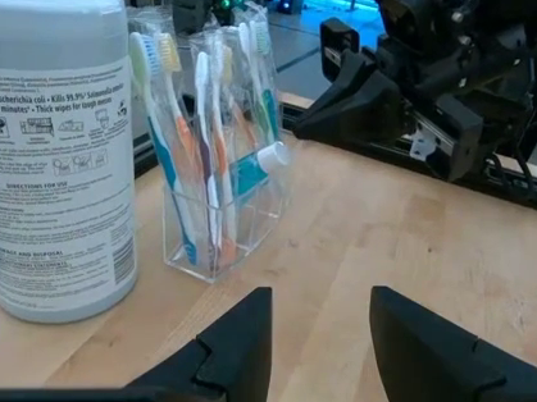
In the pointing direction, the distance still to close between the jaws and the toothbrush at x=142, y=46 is 18.3 cm.
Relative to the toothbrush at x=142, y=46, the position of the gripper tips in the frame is lower.
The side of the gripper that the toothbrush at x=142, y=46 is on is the left.
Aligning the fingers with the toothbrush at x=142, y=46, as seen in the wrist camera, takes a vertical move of 7.4 cm up.
